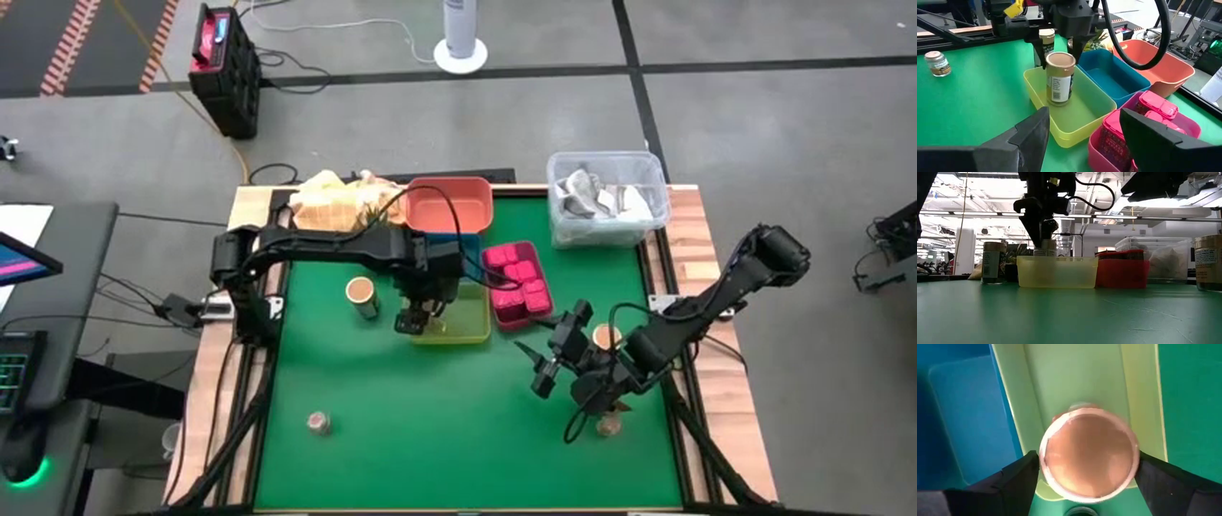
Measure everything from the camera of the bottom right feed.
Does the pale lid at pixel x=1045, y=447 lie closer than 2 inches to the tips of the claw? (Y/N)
Y.

